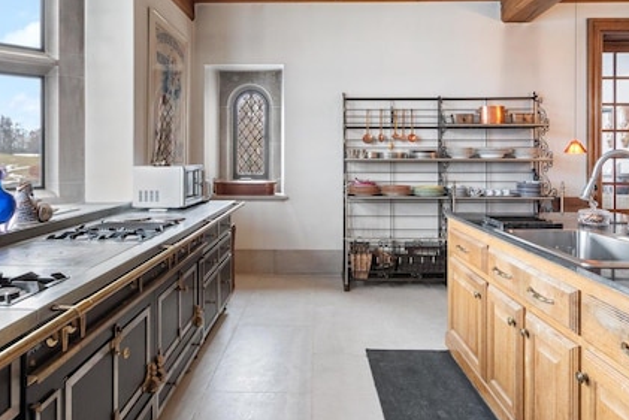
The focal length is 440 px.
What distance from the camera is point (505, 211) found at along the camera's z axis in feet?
15.3

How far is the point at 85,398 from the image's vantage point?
1.40 m

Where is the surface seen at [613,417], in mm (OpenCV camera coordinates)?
(835, 574, 1286)

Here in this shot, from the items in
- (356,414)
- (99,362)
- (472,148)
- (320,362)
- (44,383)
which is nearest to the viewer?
(44,383)

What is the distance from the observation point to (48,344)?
1181 mm

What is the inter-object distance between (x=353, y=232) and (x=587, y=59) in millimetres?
3019

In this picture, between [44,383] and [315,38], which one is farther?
[315,38]

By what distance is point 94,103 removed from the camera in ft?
9.92

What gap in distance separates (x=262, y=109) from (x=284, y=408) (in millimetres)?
3305

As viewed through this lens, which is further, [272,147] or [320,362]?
[272,147]

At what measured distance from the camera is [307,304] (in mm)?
3787

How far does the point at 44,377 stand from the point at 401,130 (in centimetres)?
395

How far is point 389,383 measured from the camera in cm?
252

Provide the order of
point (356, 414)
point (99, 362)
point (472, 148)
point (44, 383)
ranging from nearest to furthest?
point (44, 383), point (99, 362), point (356, 414), point (472, 148)

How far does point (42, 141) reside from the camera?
115 inches

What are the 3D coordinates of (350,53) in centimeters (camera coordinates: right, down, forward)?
(38, -166, 444)

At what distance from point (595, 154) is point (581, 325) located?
3.79 m

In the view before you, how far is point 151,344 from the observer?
1930 millimetres

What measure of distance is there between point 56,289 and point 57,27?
2.37m

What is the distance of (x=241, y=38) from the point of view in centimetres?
443

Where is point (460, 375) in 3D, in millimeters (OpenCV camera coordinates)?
(835, 934, 2597)

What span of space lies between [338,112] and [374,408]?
3.01m

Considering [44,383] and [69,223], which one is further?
[69,223]
